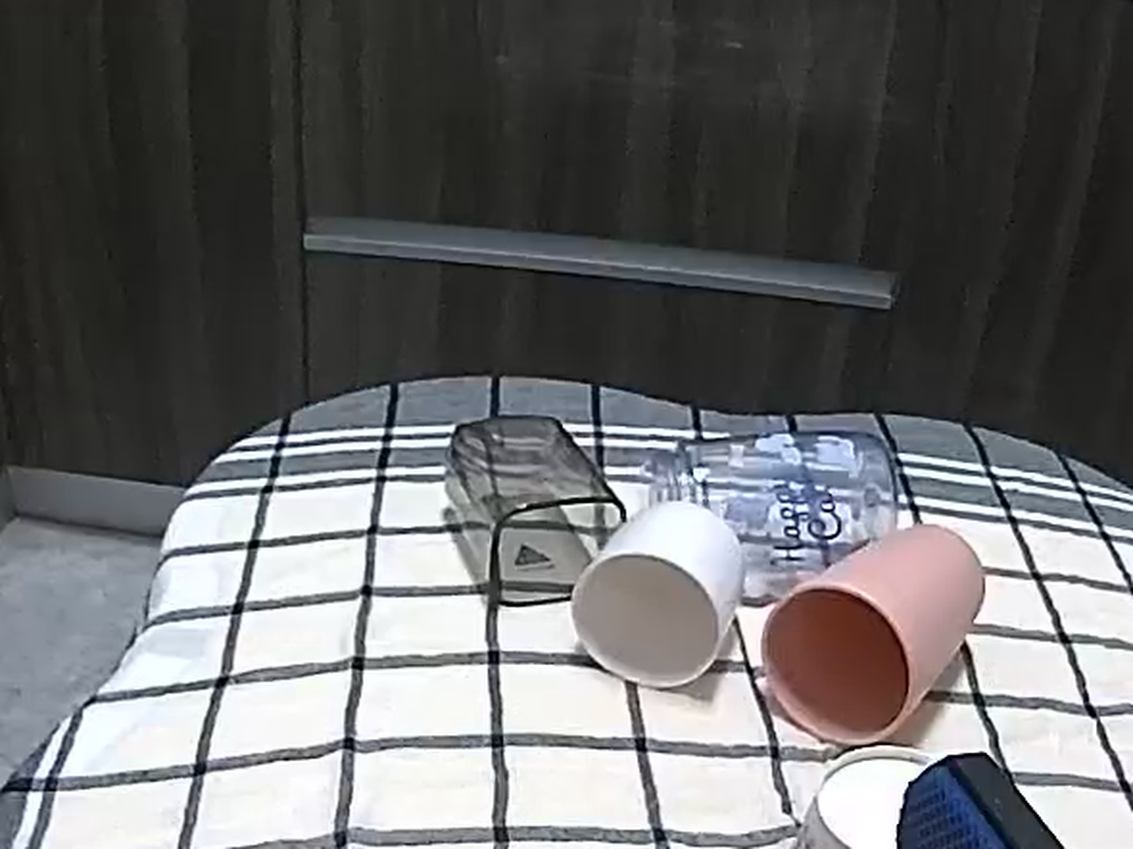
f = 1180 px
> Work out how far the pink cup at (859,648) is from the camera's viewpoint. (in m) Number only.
0.480
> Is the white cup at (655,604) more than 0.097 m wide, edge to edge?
no
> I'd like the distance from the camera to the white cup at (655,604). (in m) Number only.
0.488
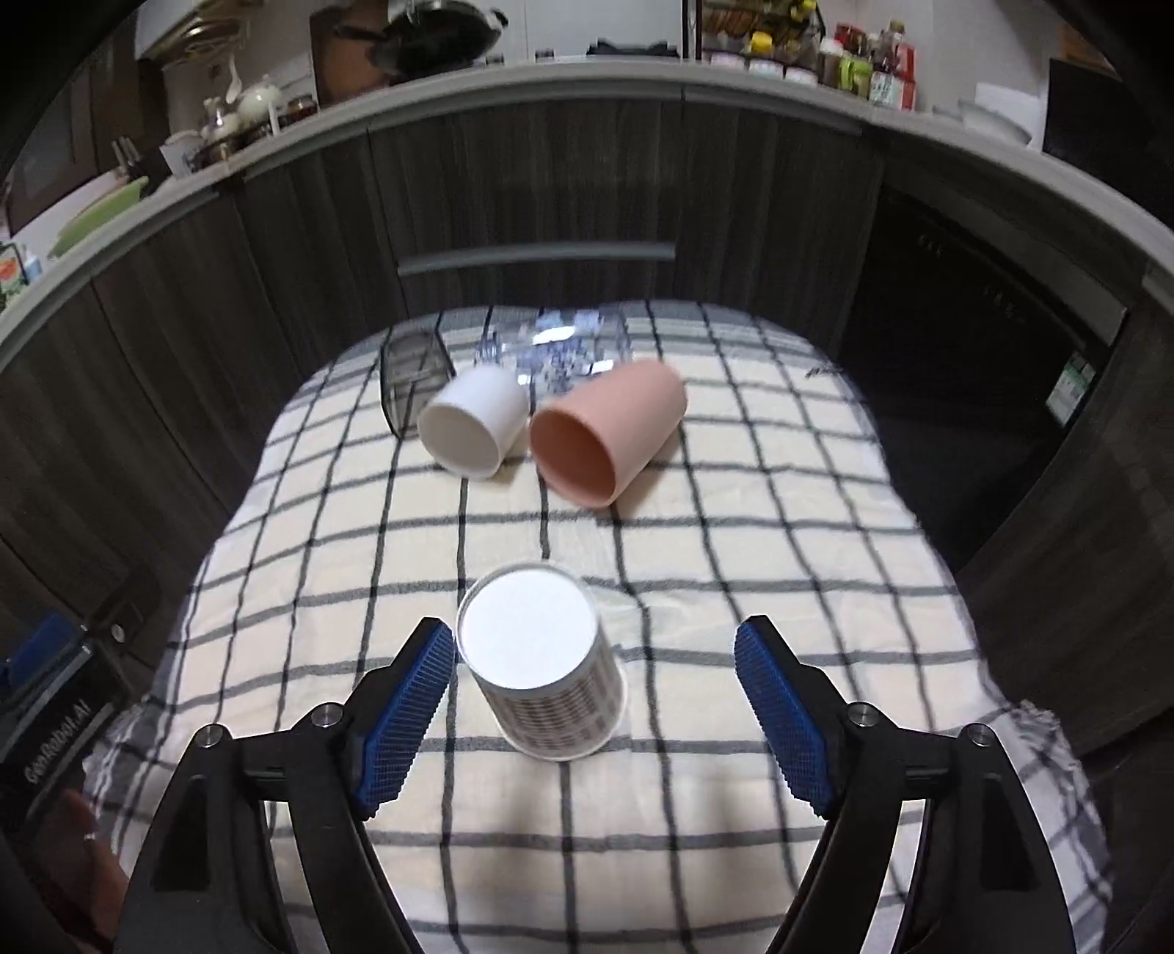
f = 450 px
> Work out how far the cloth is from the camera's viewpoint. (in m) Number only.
0.171
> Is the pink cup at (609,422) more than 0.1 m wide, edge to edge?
no
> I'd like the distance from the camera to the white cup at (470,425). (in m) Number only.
0.289
